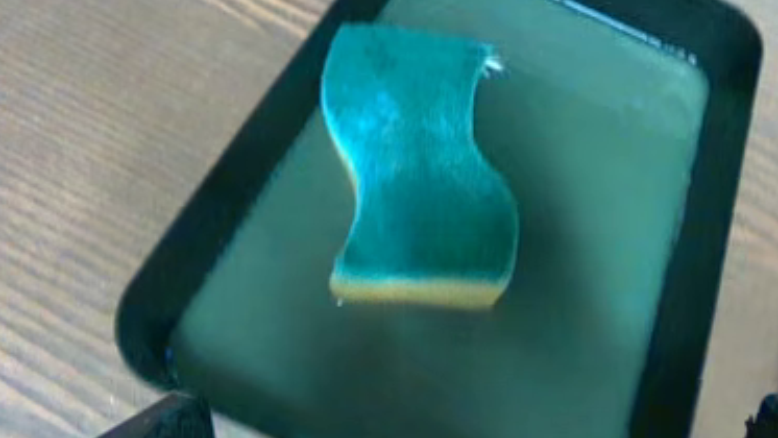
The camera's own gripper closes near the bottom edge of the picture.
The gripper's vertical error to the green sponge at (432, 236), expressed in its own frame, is 54 millimetres down.
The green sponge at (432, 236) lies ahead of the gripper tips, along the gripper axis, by 146 millimetres.
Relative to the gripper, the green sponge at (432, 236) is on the left.
